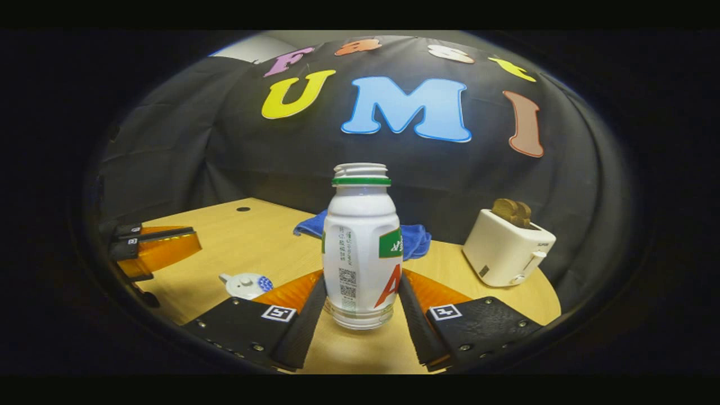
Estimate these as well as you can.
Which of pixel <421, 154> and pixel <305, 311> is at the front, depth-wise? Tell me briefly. It looks like pixel <305, 311> is nearer.
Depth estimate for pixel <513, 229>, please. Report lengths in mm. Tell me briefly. Pixel <513, 229> sits about 240 millimetres away.
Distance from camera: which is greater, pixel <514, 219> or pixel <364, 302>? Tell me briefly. It's pixel <514, 219>.
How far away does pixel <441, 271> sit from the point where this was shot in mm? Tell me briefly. 346 millimetres.
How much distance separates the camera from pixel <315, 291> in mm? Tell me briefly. Somewhere near 109 millimetres.
